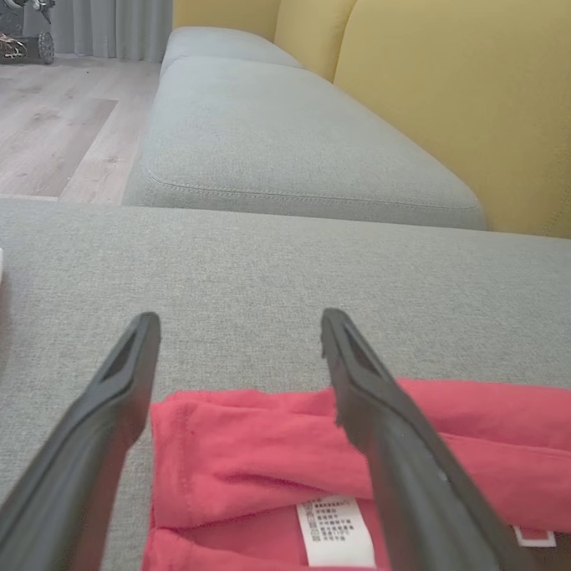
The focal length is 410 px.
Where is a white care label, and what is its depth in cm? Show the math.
Pixel: (336, 534)
Opposite edges: (304, 542), (367, 528)
Apparent size = sqrt((367 - 304)^2 + (542 - 528)^2) = 65 px
Actual size ≈ 2.6 cm
Distance from the camera = focal length * actual size / apparent size = 410 * 2.6 / 65 = 16.4 cm
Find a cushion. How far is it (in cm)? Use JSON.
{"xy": [485, 306], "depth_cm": 30.7}
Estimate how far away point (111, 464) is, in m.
0.073
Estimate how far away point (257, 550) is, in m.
0.156
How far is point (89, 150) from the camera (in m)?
1.564
